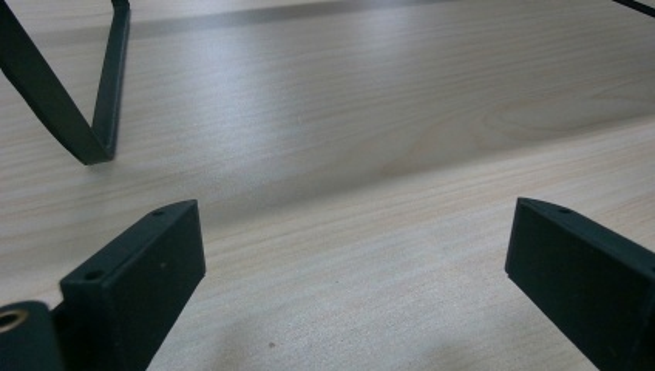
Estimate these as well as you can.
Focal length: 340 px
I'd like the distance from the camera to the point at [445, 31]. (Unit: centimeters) 25.1 cm
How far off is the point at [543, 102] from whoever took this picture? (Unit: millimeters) 193 mm
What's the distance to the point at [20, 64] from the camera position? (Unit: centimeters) 11.3 cm
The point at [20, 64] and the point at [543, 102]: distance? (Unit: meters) 0.242 m
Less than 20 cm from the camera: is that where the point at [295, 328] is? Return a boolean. true
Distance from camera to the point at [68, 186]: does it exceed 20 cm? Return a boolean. false
